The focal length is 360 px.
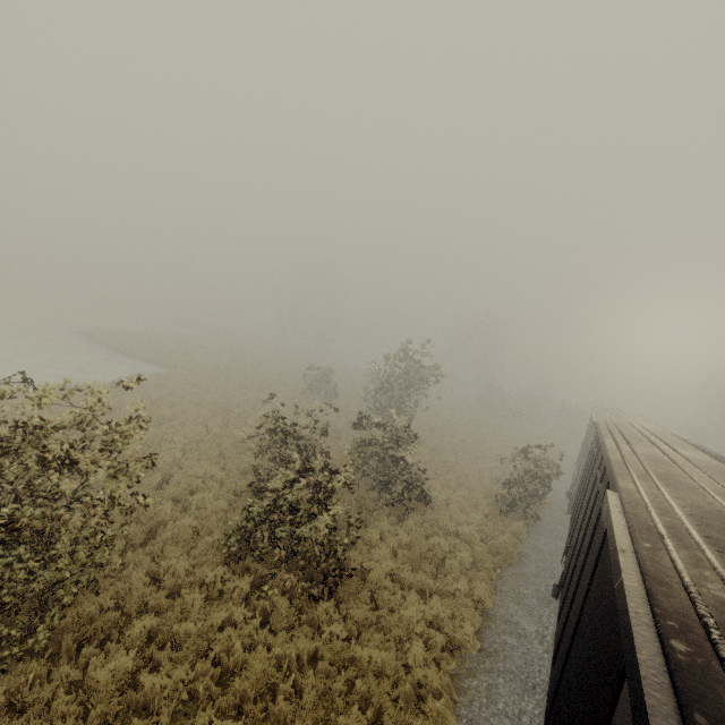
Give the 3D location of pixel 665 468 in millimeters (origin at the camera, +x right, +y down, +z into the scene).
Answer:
(4957, 1733, 5930)

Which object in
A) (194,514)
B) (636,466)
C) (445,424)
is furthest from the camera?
(445,424)

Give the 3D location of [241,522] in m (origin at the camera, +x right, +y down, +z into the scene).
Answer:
(-3.06, 4.06, 9.19)

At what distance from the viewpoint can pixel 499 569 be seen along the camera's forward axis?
1130cm

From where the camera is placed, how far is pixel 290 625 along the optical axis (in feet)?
26.2

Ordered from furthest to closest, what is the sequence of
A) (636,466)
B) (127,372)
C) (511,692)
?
(127,372) > (511,692) > (636,466)

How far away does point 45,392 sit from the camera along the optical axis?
4.80 m

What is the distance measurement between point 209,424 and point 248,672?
1310cm

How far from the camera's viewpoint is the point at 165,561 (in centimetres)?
818

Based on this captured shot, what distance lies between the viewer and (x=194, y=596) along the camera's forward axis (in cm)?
775

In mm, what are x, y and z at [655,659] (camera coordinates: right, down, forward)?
(1366, 1387, 1690)

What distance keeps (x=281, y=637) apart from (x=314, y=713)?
148cm

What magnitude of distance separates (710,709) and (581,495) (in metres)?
11.0

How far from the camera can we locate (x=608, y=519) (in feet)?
11.8

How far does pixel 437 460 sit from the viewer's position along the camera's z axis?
21.0 meters

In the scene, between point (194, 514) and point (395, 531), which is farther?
point (395, 531)

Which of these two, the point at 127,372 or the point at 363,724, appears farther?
the point at 127,372

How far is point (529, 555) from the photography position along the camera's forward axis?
12.5 metres

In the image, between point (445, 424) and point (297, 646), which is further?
point (445, 424)
